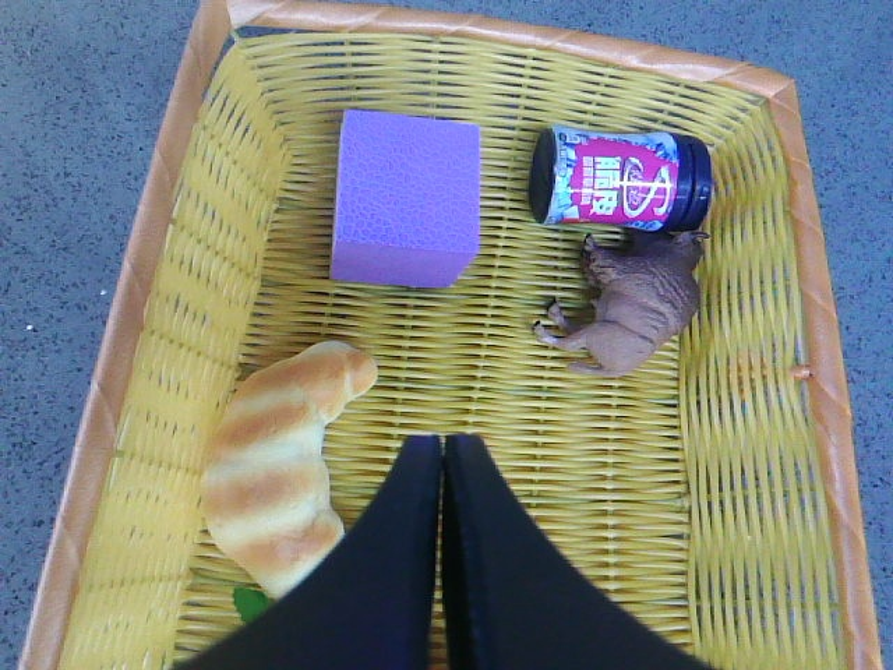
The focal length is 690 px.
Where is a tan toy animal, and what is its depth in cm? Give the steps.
Location: (649, 299)
Opposite edges: (584, 371), (664, 234)
Apparent size = √((664 - 584)² + (371 - 234)²) = 159 px
Actual size ≈ 7.9 cm
Depth = focal length × actual size / apparent size = 690 × 7.9 / 159 = 34.3 cm
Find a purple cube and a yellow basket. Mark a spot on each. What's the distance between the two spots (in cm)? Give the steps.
Purple cube: at (408, 201), depth ≈ 28.7 cm
Yellow basket: at (689, 480), depth ≈ 32.4 cm
Difference in the image plane ≈ 18.1 cm
Depth difference = 32.4 - 28.7 = 3.7 cm
Straight-line distance = √(difference in the image plane² + depth difference²) = √(18.1² + 3.7²) = 18.5 cm
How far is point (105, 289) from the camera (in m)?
0.33
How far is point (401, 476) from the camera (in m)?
0.10
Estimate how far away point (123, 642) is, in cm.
24.4
